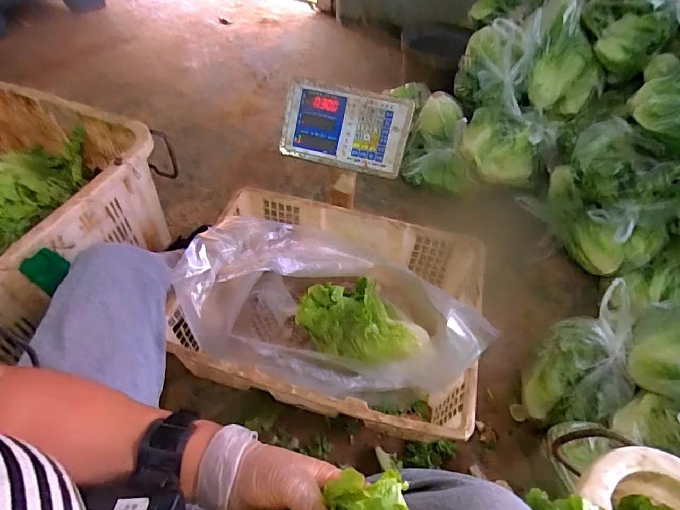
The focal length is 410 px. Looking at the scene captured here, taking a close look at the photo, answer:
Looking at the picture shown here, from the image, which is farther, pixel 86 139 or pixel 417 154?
pixel 417 154

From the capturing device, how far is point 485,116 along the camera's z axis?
112.6cm

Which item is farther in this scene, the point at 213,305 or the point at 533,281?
the point at 533,281

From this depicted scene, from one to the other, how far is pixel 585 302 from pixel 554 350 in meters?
0.310

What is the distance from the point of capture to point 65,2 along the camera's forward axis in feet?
5.998

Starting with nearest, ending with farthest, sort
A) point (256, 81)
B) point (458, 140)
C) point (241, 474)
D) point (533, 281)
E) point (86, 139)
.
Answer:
point (241, 474), point (86, 139), point (533, 281), point (458, 140), point (256, 81)

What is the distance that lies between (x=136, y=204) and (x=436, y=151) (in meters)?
0.798

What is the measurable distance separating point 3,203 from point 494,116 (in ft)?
3.631

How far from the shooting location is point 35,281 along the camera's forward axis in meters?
0.602

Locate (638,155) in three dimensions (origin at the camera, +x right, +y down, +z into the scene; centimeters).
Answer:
(61.9, -20.7, 85.2)

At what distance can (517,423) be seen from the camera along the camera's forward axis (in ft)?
2.505

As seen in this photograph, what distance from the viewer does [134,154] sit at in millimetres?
693

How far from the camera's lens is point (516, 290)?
1.055 meters

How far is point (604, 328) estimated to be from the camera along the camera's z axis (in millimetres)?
729

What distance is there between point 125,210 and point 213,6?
1.583m

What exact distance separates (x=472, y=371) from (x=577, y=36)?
3.036 feet

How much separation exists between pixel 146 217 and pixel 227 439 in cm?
63.8

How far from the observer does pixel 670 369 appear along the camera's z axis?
0.606 meters

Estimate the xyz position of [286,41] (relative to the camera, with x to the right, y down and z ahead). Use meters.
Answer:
(-0.252, -0.999, 1.918)

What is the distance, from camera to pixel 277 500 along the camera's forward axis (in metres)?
0.299

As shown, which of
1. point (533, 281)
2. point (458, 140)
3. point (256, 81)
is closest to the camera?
point (533, 281)

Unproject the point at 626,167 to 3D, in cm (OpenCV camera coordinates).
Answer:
(59.7, -18.2, 85.6)

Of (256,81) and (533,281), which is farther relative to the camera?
(256,81)
